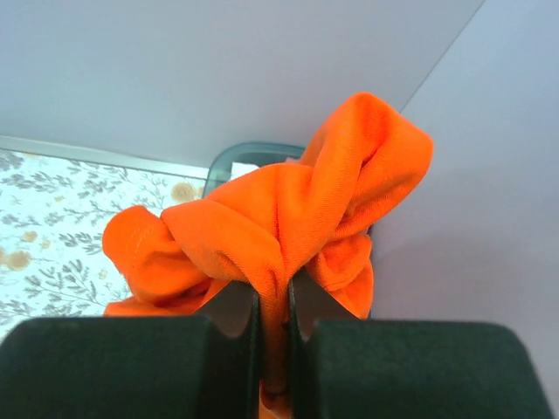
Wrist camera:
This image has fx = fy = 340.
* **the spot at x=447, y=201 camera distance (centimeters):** 34
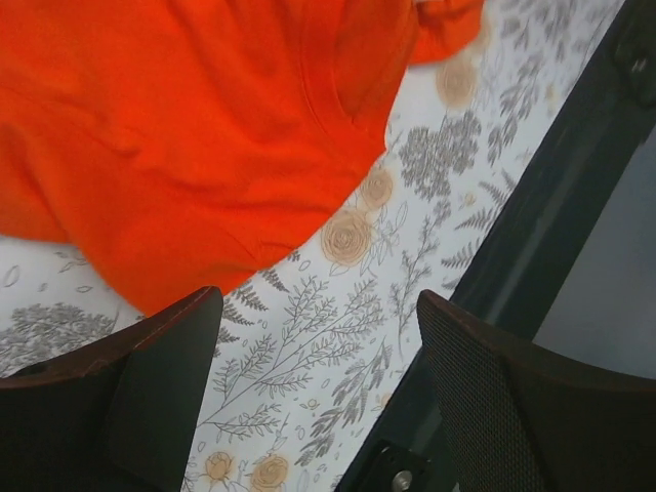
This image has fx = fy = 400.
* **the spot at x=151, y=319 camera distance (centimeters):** 11
